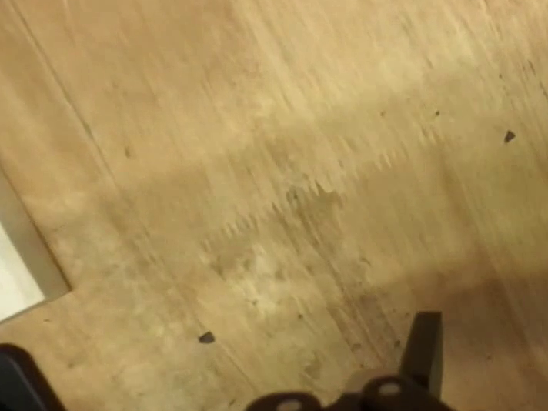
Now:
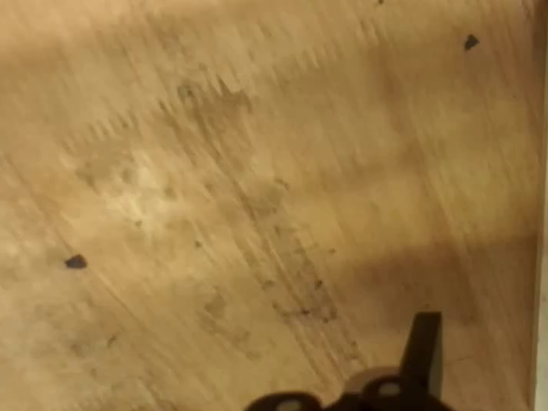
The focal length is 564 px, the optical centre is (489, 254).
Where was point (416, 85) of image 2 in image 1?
[468, 173]
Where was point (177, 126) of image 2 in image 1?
[285, 223]
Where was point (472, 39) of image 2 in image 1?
[510, 134]
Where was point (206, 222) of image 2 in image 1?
[307, 298]
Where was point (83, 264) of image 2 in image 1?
[212, 339]
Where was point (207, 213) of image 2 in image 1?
[307, 290]
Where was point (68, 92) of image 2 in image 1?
[207, 204]
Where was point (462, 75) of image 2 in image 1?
[504, 162]
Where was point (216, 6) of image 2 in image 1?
[315, 130]
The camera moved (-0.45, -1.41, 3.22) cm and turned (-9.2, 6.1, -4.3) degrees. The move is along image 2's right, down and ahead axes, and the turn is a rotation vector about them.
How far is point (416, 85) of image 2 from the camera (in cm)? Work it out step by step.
Match in image 1: (468, 173)
Lens distortion: small
With the camera's turn undone = (468, 173) rotated by (9.2, -6.1, 4.3) degrees = (415, 73)
Parallax in y = 73 − 85 = -12 px
Pixels from centre = 73 − 254 = -181 px
Depth = (focal length × move down − pixels from centre × move ahead) / parallax = (564 × (-1.41) − (-181) × 3.22) / (-12) = (-795.24 − (-582.82)) / (-12) = -212.42 / (-12) = 17.7 cm
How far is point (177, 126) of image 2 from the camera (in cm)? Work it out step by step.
Match in image 1: (285, 223)
Lens distortion: small
With the camera's turn undone = (285, 223) rotated by (9.2, -6.1, 4.3) degrees = (215, 108)
Parallax in x = 215 − 177 = 38 px
Pixels from centre = 215 − 489 = -274 px
Depth = (focal length × move right − pixels from centre × move ahead) / parallax = (564 × (-0.45) − (-274) × 3.22) / 38 = (-253.8 − (-882.28)) / 38 = 628.48 / 38 = 16.5 cm
